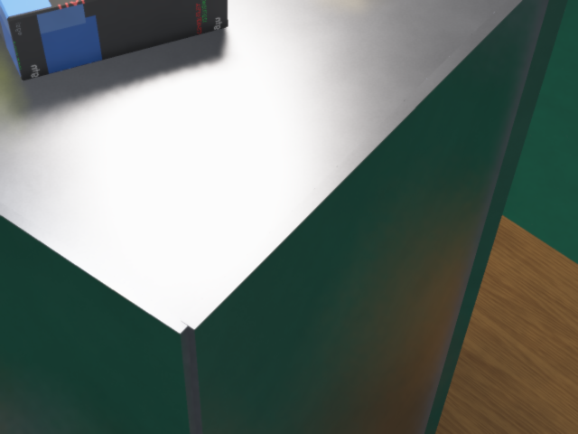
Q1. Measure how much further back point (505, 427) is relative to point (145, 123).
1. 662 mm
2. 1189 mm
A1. 1.

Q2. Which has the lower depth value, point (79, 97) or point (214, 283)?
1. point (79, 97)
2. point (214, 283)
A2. 2.

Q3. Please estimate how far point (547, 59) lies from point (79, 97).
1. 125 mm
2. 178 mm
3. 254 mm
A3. 3.

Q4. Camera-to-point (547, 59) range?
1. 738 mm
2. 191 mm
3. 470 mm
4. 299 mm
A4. 3.

